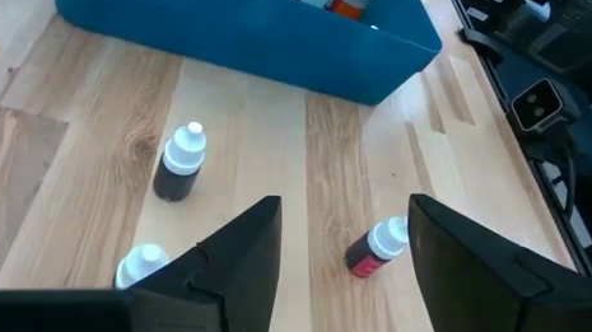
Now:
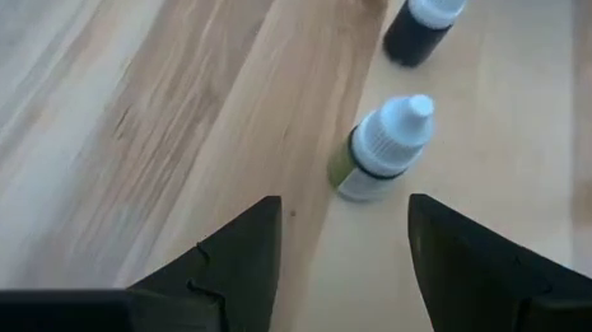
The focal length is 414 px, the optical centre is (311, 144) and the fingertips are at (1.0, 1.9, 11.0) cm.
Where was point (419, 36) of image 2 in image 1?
[177, 180]
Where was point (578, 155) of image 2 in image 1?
[313, 244]
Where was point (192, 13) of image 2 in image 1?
out of view
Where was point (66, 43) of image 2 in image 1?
out of view
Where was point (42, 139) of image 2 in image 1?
out of view
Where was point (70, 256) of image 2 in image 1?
out of view
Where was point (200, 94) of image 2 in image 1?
out of view
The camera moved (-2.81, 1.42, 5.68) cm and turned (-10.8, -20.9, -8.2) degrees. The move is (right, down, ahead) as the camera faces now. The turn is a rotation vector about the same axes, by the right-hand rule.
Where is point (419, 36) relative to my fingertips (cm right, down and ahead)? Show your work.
Match in image 1: (177, 180)
Lens distortion: small
Without the rotation = (177, 180) rotated by (10.8, 20.9, 8.2) degrees = (334, 93)
Disparity in x = 334 − 419 = -85 px
Pixels from centre = 334 − 311 = 23 px
Depth = (focal length × move right − pixels from centre × move ahead) ÷ disparity = (414 × (-2.81) − 23 × 5.68) ÷ (-85) = (-1163.34 − 130.64) ÷ (-85) = -1293.98 ÷ (-85) = 15.2 cm
Right of the camera = (x − centre x) × depth ÷ focal length = (419 − 311) × 15.2 ÷ 414 = 4.0 cm
Down from the camera = (y − centre y) × depth ÷ focal length = (36 − 144) × 15.2 ÷ 414 = -4.0 cm
Offset = (right, down, depth) − fingertips = (4.0, -4.0, 15.2) − (1.0, 1.9, 11.0) = (3.0, -5.9, 4.2) cm
Between the fingers? no
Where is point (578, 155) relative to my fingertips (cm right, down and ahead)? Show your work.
Match in image 1: (313, 244)
Lens distortion: small
Without the rotation = (313, 244) rotated by (10.8, 20.9, 8.2) degrees = (459, 178)
Disparity in x = 459 − 578 = -119 px
Pixels from centre = 459 − 311 = 148 px
Depth = (focal length × move right − pixels from centre × move ahead) ÷ disparity = (414 × (-2.81) − 148 × 5.68) ÷ (-119) = (-1163.34 − 840.64) ÷ (-119) = -2003.98 ÷ (-119) = 16.8 cm
Right of the camera ≈ 11.0 cm
Down from the camera ≈ 0.5 cm
Offset = (right, down, depth) − fingertips = (11.0, 0.5, 16.8) − (1.0, 1.9, 11.0) = (10.0, -1.4, 5.8) cm
Between the fingers? no
